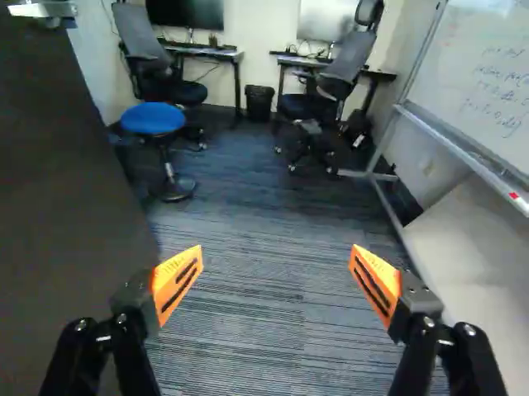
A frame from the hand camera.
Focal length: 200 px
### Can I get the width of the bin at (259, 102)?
Something like 31.0 cm.

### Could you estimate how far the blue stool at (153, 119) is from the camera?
That's 106.6 cm.

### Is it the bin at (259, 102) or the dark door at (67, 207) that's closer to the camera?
The dark door is nearer the lens.

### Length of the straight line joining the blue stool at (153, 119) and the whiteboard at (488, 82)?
Best guess: 155.4 cm.

